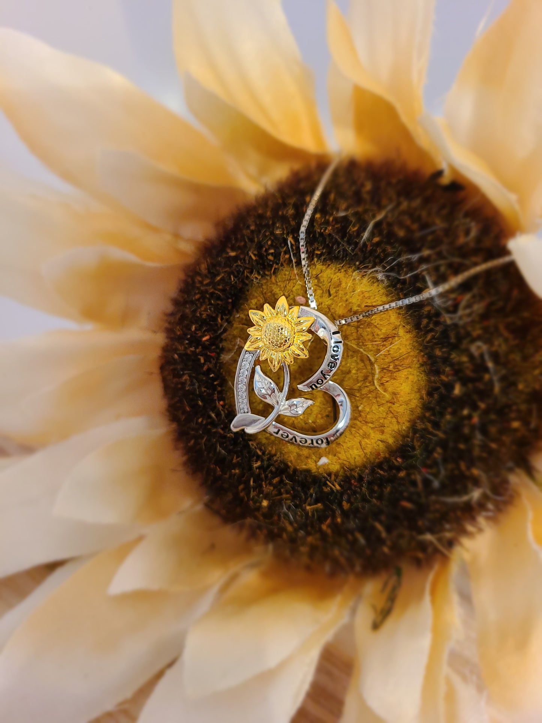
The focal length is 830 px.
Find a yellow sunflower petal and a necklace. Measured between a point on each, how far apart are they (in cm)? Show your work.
Yellow sunflower petal: pixel (256, 627), depth ~ 15.7 cm
Necklace: pixel (291, 339), depth ~ 14.1 cm
Offset in the image plane ~ 5.4 cm
Depth offset = 15.7 - 14.1 = 1.6 cm
Distance = sqrt(offset in the image plane**2 + depth offset**2) = sqrt(5.4**2 + 1.6**2) = 5.6 cm
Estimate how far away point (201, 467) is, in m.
0.156
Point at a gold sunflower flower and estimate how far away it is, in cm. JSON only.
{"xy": [279, 333], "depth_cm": 14.1}
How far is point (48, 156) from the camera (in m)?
0.168
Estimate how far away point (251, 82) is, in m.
0.164
